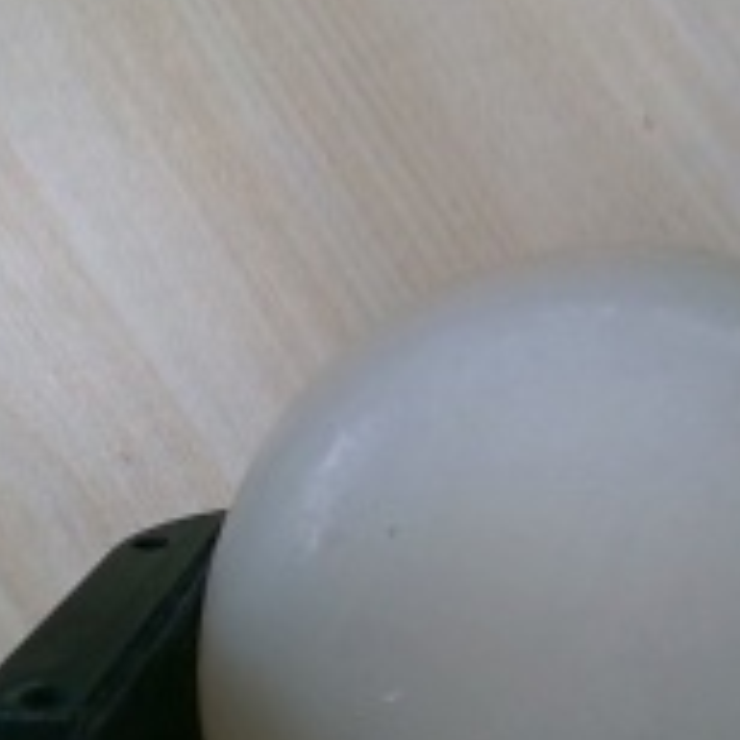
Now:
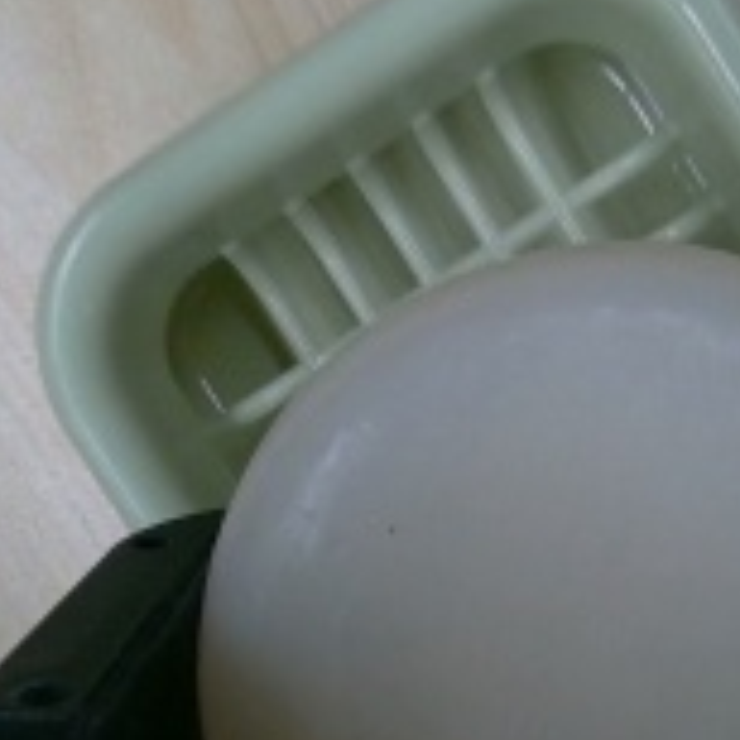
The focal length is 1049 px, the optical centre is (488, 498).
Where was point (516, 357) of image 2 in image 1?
moved
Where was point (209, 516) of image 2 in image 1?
on the gripper
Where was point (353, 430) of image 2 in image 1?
moved
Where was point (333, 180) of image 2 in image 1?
out of view
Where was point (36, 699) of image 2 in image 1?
on the gripper
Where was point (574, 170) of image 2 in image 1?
out of view
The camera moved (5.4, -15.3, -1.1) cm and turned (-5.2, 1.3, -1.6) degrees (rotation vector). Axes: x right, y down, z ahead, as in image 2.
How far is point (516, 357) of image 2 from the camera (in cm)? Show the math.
In image 1: it moved, so can't triangulate
Estimated depth: about 7.2 cm
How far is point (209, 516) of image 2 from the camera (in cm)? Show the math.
In image 1: it moves with the camera, so can't triangulate
Estimated depth: about 11.6 cm
